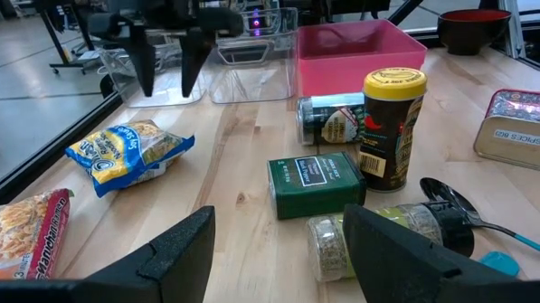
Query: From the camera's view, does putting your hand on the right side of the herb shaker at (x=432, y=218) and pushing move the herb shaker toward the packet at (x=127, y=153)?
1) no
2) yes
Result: 2
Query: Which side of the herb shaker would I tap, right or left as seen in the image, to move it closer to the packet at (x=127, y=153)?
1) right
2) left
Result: 1
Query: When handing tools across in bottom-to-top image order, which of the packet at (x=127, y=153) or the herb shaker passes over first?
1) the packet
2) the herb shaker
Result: 2
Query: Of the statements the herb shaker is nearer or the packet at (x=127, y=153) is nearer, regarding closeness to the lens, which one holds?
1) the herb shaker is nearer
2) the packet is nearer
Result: 1
